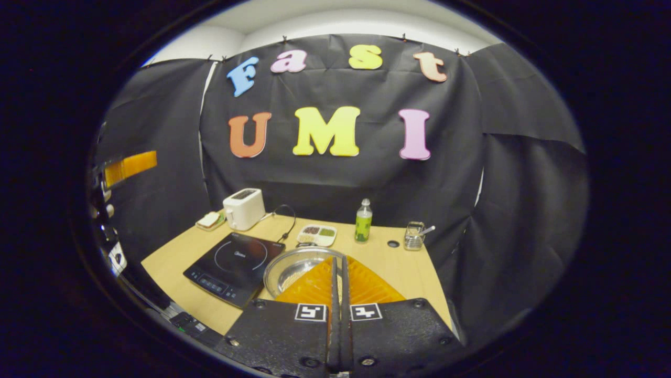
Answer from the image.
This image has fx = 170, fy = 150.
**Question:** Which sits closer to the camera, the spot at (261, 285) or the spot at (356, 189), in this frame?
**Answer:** the spot at (261, 285)

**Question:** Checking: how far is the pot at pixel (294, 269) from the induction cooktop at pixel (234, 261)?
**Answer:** 21.2 centimeters

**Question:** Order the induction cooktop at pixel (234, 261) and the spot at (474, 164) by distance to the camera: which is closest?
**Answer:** the induction cooktop at pixel (234, 261)

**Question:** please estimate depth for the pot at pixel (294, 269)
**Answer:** 47.5 centimeters

